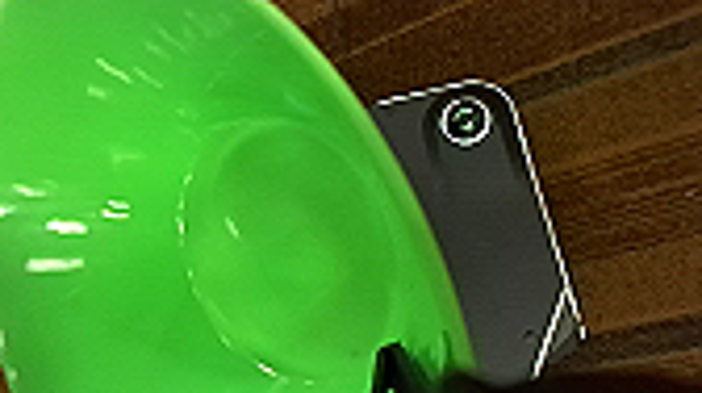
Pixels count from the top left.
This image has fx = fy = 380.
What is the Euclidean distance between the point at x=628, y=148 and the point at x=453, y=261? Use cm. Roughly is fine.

Roughly 41 cm in a straight line.

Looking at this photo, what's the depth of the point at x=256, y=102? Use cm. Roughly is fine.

It's roughly 15 cm from the lens.

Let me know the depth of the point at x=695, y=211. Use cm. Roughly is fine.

Estimated at 60 cm.

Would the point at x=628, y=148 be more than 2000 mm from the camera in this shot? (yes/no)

no

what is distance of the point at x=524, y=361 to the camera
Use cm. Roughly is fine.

Looks like 43 cm.

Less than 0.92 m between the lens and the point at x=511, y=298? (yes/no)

yes

